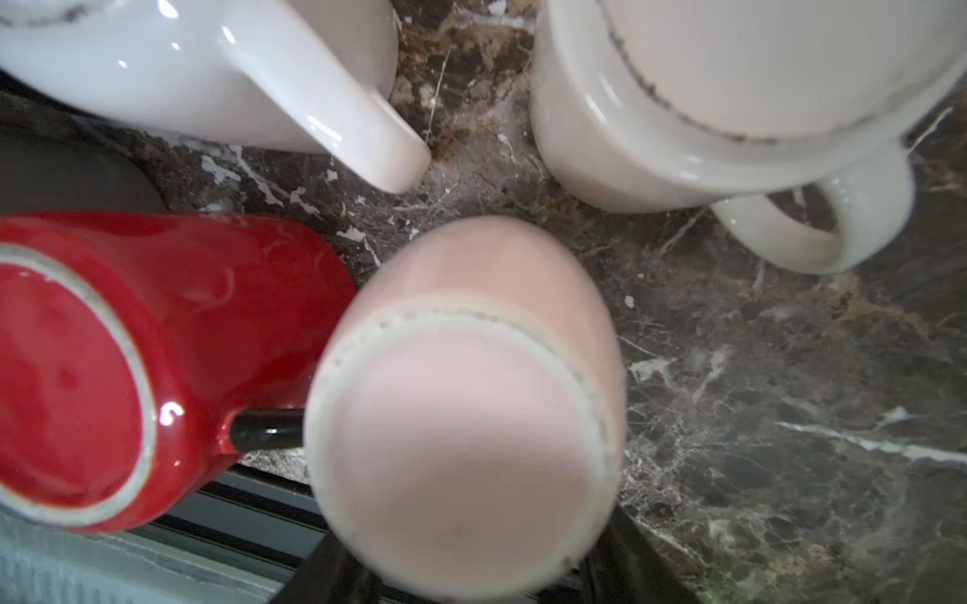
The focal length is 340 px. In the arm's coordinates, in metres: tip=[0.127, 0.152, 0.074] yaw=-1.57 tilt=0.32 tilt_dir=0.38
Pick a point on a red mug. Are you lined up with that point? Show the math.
Red mug: at (169, 319)
Going straight down, the gripper lands at: (497, 386)
Error right in the image ≈ -0.075 m
Error up in the image ≈ 0.047 m
Image right, in the arm's axes = (cos(yaw), sin(yaw)) = (cos(-1.57), sin(-1.57)) = (0.001, -1.000)
Image up, in the arm's axes = (-sin(yaw), cos(yaw)) = (1.000, 0.001)
Move = error right * image right + error up * image up = -0.075 * (0.001, -1.000) + 0.047 * (1.000, 0.001) = (0.047, 0.075) m
Goal = tip + move = (0.127, 0.152) + (0.047, 0.075) = (0.174, 0.227) m
Length of the move = sqrt(0.047^2 + 0.075^2) = 0.089 m
Lined up (within 0.02 m)? 0.089 >= 0.02, so no
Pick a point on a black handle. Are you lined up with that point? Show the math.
Black handle: at (263, 429)
Going straight down, the gripper lands at: (497, 386)
Error right in the image ≈ -0.059 m
Error up in the image ≈ 0.017 m, after correcting for the viewing angle (in raw pixels, the point is below the landing spot)
Image right, in the arm's axes = (cos(yaw), sin(yaw)) = (cos(-1.57), sin(-1.57)) = (0.001, -1.000)
Image up, in the arm's axes = (-sin(yaw), cos(yaw)) = (1.000, 0.001)
Move = error right * image right + error up * image up = -0.059 * (0.001, -1.000) + 0.017 * (1.000, 0.001) = (0.017, 0.059) m
Goal = tip + move = (0.127, 0.152) + (0.017, 0.059) = (0.144, 0.211) m
Length of the move = sqrt(0.017^2 + 0.059^2) = 0.061 m
Lined up (within 0.02 m)? 0.061 >= 0.02, so no
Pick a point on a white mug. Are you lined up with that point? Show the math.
White mug: at (696, 101)
Going straight down, the gripper lands at: (497, 386)
Error right in the image ≈ 0.040 m
Error up in the image ≈ 0.087 m
Image right, in the arm's axes = (cos(yaw), sin(yaw)) = (cos(-1.57), sin(-1.57)) = (0.001, -1.000)
Image up, in the arm's axes = (-sin(yaw), cos(yaw)) = (1.000, 0.001)
Move = error right * image right + error up * image up = 0.040 * (0.001, -1.000) + 0.087 * (1.000, 0.001) = (0.087, -0.040) m
Goal = tip + move = (0.127, 0.152) + (0.087, -0.040) = (0.214, 0.112) m
Length of the move = sqrt(0.087^2 + (-0.040)^2) = 0.096 m
Lined up (within 0.02 m)? 0.096 >= 0.02, so no
